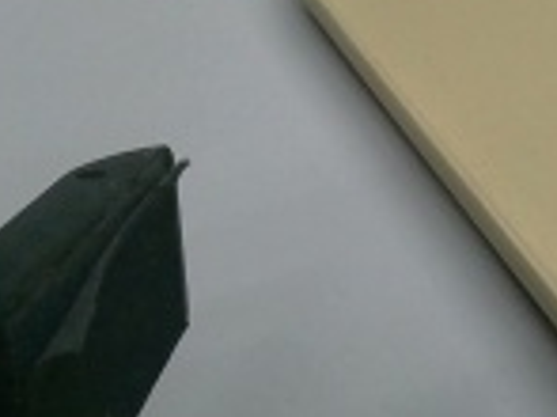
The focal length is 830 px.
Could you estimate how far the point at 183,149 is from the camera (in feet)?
0.648

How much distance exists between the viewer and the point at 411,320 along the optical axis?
0.549ft

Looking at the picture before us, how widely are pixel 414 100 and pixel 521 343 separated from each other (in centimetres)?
6.8

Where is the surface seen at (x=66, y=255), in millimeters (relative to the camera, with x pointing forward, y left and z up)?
(76, 18, -4)

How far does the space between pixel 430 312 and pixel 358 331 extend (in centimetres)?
1.5

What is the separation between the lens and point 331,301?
171 mm

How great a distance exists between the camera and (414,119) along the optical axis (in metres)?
0.185

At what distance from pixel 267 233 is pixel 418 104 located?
51 mm

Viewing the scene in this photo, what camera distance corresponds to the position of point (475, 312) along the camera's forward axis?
16.7 cm

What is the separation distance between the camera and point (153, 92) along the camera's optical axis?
20.9 centimetres

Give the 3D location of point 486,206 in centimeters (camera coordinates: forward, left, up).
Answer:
(16.9, -4.4, 0.0)

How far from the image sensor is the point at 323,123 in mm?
201

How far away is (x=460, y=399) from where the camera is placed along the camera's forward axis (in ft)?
0.512

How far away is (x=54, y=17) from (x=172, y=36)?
3.2 cm

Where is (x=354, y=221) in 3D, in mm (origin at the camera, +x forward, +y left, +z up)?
(183, -17, -3)

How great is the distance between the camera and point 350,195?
0.615 ft

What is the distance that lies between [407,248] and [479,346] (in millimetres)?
27

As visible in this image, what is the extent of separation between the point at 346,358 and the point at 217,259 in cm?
3.5
